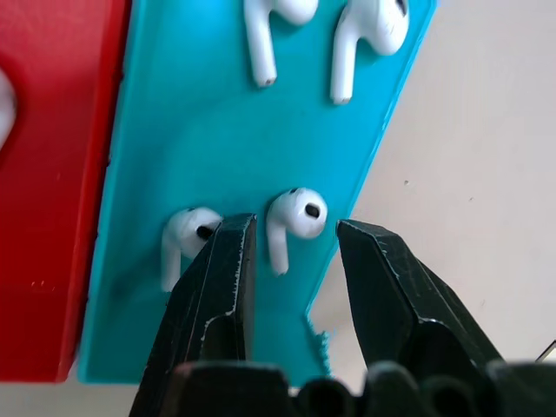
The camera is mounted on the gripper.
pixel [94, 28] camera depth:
7.7cm.
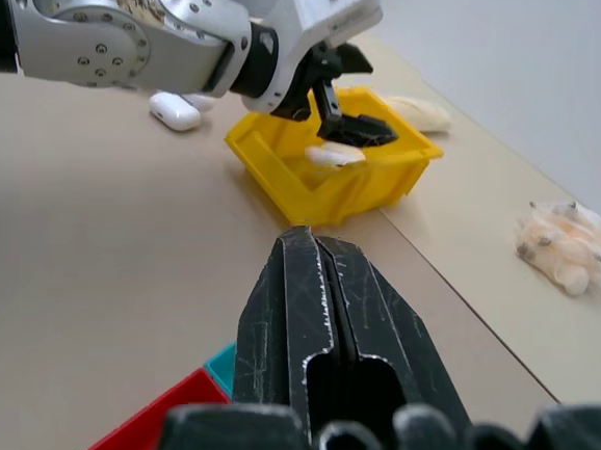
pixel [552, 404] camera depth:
31.4cm.
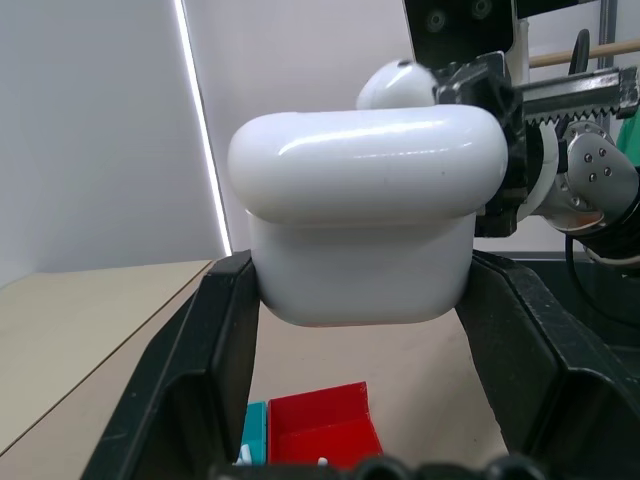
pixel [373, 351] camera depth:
37.9cm.
